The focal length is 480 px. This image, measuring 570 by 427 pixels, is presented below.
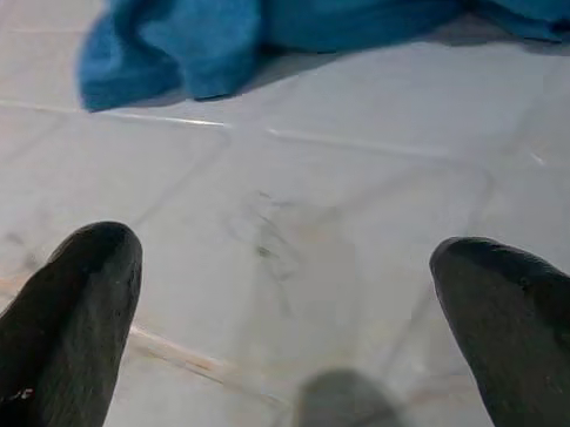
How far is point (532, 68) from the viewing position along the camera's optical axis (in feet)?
0.652

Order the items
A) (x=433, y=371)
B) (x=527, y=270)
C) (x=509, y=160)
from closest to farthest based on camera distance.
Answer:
(x=527, y=270) → (x=433, y=371) → (x=509, y=160)

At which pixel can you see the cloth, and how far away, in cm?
[273,4], 22.1 cm

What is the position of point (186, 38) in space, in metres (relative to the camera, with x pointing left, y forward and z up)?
(0.046, 0.225, 0.083)

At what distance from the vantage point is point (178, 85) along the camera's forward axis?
244 mm

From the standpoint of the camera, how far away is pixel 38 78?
1.014ft

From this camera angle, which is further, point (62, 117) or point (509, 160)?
point (62, 117)

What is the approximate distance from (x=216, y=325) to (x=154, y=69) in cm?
14.6

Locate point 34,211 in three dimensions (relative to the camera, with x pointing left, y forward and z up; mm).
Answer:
(110, 206, 1)

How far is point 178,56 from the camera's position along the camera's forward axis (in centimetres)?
22.5

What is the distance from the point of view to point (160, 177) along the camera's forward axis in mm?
204

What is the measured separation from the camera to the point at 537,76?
19.4 cm

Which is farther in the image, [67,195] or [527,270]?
[67,195]

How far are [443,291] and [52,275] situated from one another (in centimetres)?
7.6

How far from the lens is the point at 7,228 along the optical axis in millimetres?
202

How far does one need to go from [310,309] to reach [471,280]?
6.2 cm

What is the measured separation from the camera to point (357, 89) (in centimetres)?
21.7
